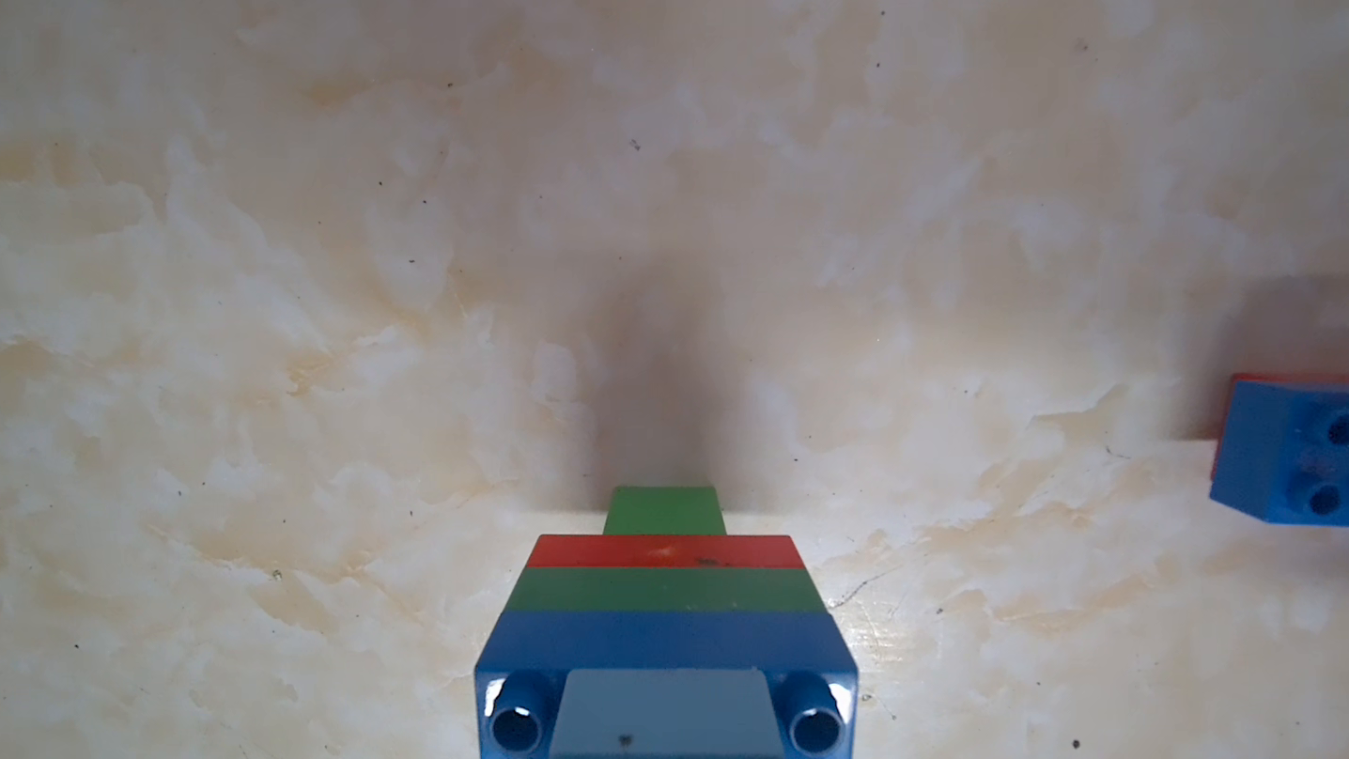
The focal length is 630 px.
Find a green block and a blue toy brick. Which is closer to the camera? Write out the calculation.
Green block: pixel (550, 588), depth ≈ 12.7 cm
Blue toy brick: pixel (1320, 447), depth ≈ 14.9 cm
Depths: 12.7 < 14.9
Answer: green block
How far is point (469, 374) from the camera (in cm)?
17.6
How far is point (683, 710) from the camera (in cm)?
9.0
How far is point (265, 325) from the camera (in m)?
0.17
